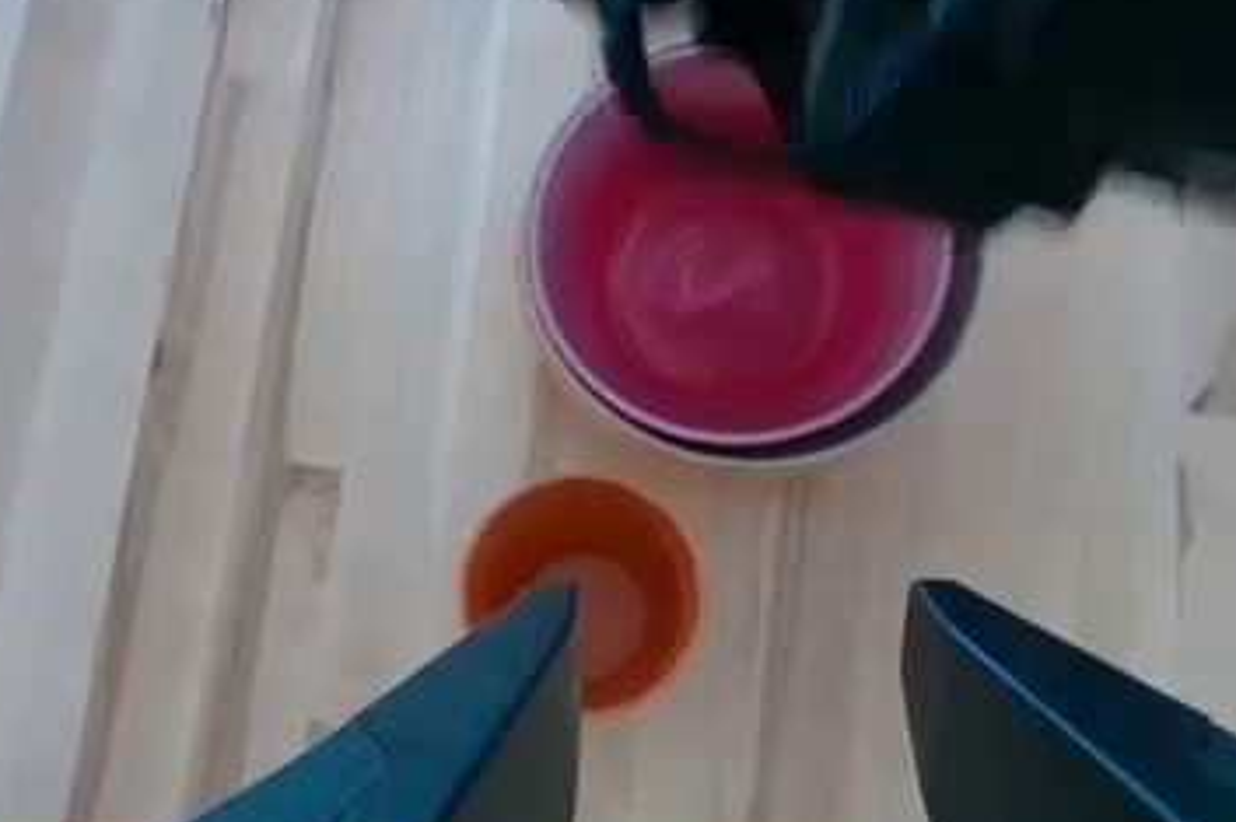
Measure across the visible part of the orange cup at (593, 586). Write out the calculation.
Actual size ≈ 7.7 cm
Endpoints: (495, 513), (683, 653)
Size in the image = √((683 - 495)² + (653 - 513)²) = 234 px
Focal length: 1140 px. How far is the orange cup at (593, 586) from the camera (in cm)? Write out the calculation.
Depth = focal length · actual size / size in the image = 1140 · 7.7 / 234 = 37.5 cm
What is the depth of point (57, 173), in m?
0.49
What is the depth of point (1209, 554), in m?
0.48
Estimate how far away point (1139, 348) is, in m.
0.50
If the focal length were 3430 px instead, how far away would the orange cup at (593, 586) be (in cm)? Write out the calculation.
Depth = focal length · actual size / size in the image = 3430 · 7.7 / 234 = 112.9 cm
